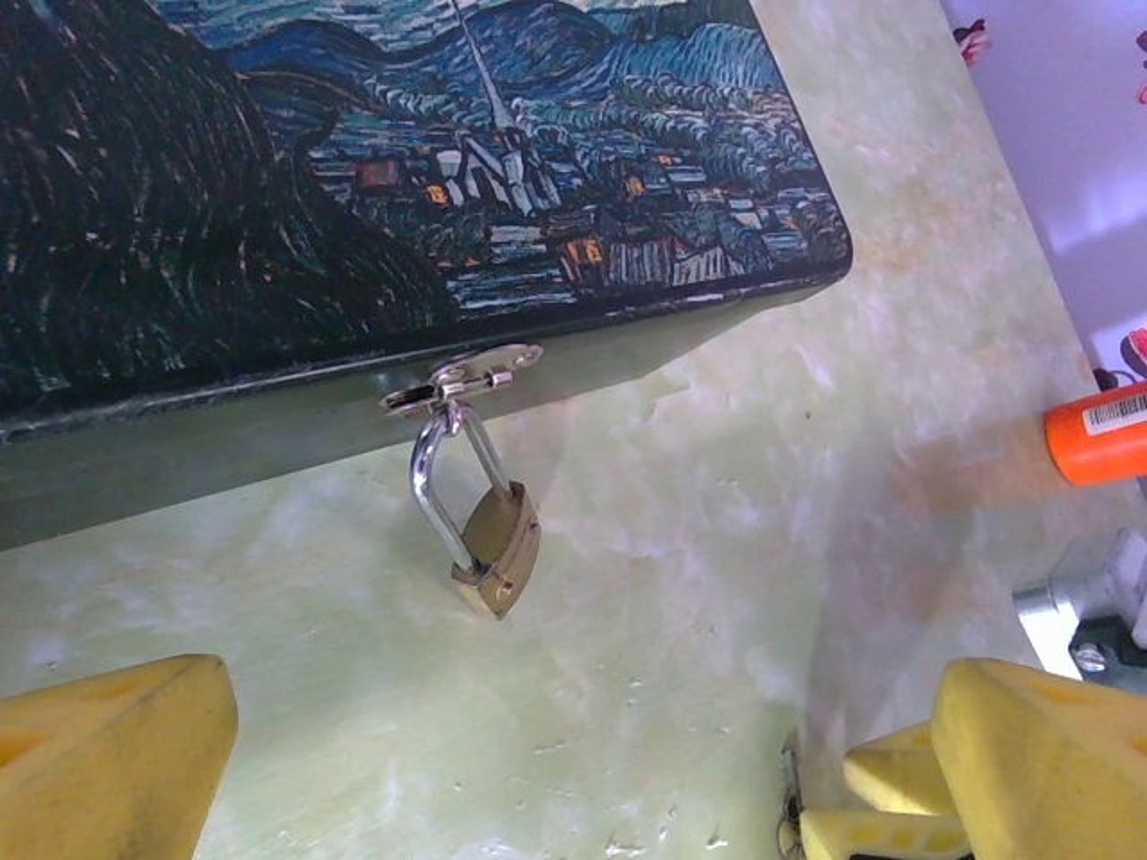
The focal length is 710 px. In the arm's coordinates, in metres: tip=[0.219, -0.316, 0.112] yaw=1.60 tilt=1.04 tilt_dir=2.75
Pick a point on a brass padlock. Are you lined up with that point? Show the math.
Brass padlock: pixel (495, 547)
Where the gripper would land if it went straight down: (351, 677)
Gap right in the image ≈ 0.024 m
Gap up in the image ≈ 0.031 m
Image right, in the arm's axes = (cos(yaw), sin(yaw)) = (cos(1.60), sin(1.60)) = (-0.029, 1.000)
Image up, in the arm's axes = (-sin(yaw), cos(yaw)) = (-1.000, -0.029)
Move = gap right × image right + gap up × image up = 0.024 × (-0.029, 1.000) + 0.031 × (-1.000, -0.029) = (-0.032, 0.023) m
Goal = tip + move = (0.219, -0.316) + (-0.032, 0.023) = (0.187, -0.293) m
Distance to move = √((-0.032)² + 0.023²) = 0.039 m
Lined up (within 0.02 m)? 0.039 ≥ 0.02, so no
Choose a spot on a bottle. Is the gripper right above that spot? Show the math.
Bottle: pixel (1097, 434)
Where the gripper would land if it went straight down: (351, 677)
Gap right in the image ≈ 0.408 m
Gap up in the image ≈ 0.148 m
Image right, in the arm's axes = (cos(yaw), sin(yaw)) = (cos(1.60), sin(1.60)) = (-0.029, 1.000)
Image up, in the arm's axes = (-sin(yaw), cos(yaw)) = (-1.000, -0.029)
Move = gap right × image right + gap up × image up = 0.408 × (-0.029, 1.000) + 0.148 × (-1.000, -0.029) = (-0.160, 0.404) m
Goal = tip + move = (0.219, -0.316) + (-0.160, 0.404) = (0.059, 0.088) m
Distance to move = √((-0.160)² + 0.404²) = 0.435 m
Lined up (within 0.02 m)? 0.435 ≥ 0.02, so no
